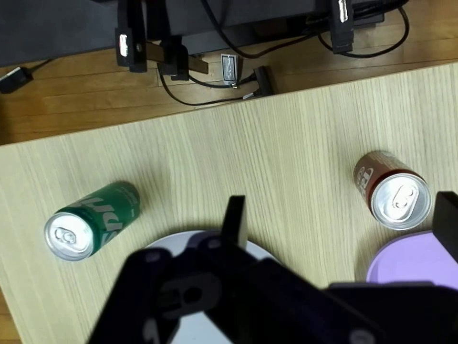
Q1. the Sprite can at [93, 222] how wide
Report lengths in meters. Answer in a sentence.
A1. The span of the Sprite can at [93, 222] from edge to edge is 0.056 meters.

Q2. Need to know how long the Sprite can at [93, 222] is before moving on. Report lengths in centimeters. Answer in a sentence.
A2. At full length, the Sprite can at [93, 222] measures close to 10.9 centimeters.

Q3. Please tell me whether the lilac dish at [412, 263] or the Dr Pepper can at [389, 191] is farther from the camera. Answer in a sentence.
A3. As for the lilac dish at [412, 263] and the Dr Pepper can at [389, 191], the farther away is the lilac dish.

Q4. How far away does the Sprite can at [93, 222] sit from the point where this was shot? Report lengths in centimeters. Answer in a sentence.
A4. The Sprite can at [93, 222] is at a depth of 35.7 centimeters.

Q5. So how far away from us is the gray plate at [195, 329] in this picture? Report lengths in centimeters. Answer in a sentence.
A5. Seen from the camera, the gray plate at [195, 329] lies at a depth of 48.3 centimeters.

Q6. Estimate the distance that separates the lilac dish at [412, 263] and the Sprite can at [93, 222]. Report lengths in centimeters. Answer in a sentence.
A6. The actual distance between the lilac dish at [412, 263] and the Sprite can at [93, 222] is close to 37.3 centimeters.

